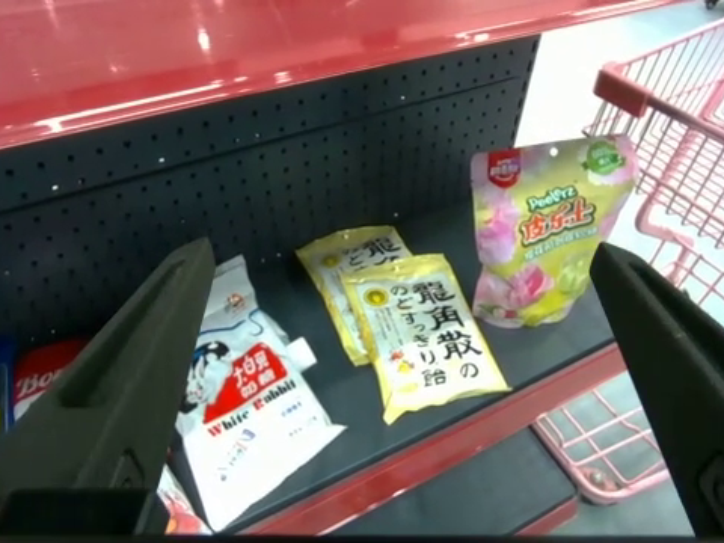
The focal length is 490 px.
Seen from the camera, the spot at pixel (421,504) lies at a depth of 81 cm.
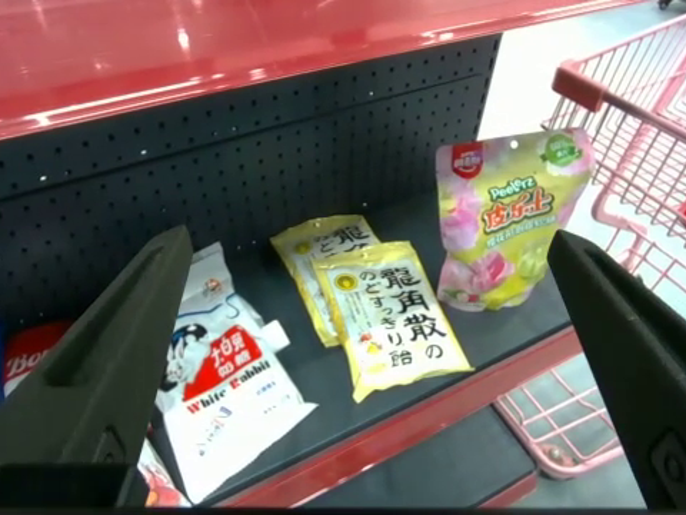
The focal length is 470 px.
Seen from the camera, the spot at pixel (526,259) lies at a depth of 53 cm.
